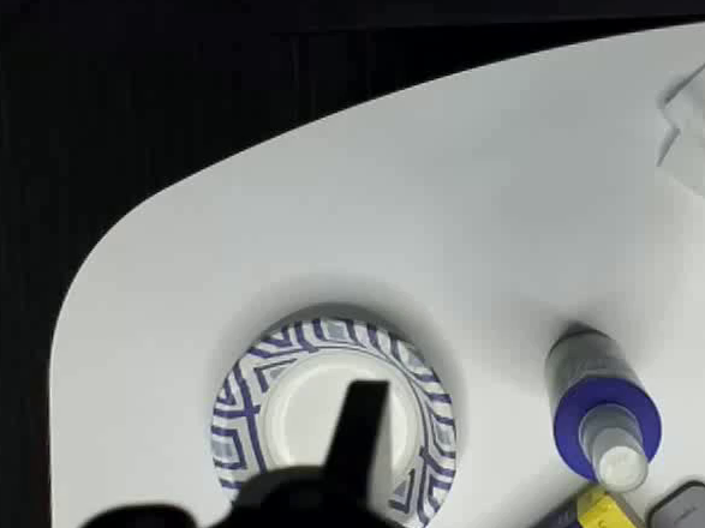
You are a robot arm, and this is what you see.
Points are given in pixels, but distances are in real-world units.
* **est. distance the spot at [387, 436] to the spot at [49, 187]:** 129.8 cm
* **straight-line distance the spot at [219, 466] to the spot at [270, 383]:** 6.0 cm
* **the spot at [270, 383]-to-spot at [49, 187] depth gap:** 80.1 cm
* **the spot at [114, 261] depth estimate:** 58.6 cm
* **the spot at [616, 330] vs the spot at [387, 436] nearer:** the spot at [387, 436]
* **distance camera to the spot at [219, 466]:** 55.2 cm
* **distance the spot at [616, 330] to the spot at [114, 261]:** 32.1 cm
